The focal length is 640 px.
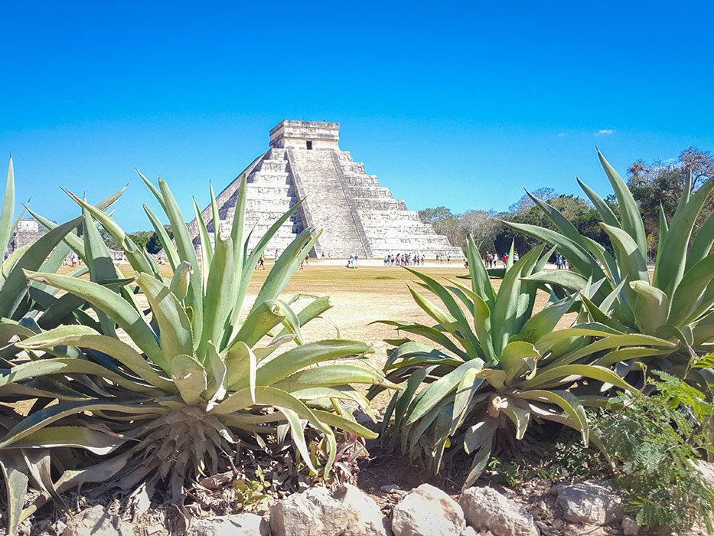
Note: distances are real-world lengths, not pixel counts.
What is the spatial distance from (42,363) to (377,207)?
48834 mm

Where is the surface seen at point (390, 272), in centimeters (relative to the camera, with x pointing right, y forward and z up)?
(139, 2666, -20)

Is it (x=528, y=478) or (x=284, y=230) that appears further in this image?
(x=284, y=230)

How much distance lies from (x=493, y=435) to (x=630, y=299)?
3.02 ft

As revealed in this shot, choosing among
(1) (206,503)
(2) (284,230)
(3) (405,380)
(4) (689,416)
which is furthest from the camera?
(2) (284,230)

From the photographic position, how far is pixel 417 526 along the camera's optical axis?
2.17m

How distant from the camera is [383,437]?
118 inches

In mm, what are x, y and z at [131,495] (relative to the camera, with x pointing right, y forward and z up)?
(-795, 2238, -802)

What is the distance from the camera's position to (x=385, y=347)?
6.26 m

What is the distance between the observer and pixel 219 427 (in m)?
2.26

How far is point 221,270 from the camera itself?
226 centimetres

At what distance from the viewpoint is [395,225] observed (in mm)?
48282

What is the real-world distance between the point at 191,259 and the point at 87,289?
0.52 m

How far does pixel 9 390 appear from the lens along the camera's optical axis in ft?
7.28

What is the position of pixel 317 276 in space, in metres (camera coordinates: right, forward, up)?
(-1.42, 22.82, -0.28)

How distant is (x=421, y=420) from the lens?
8.79ft

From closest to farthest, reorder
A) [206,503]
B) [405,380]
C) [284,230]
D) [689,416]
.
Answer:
[206,503], [689,416], [405,380], [284,230]

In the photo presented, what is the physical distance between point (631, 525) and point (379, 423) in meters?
1.24

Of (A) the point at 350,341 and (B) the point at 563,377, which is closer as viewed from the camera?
(A) the point at 350,341

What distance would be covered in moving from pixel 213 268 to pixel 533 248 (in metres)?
1.51

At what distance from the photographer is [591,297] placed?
10.0 feet

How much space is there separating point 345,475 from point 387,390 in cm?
166

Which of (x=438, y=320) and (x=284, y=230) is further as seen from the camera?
(x=284, y=230)
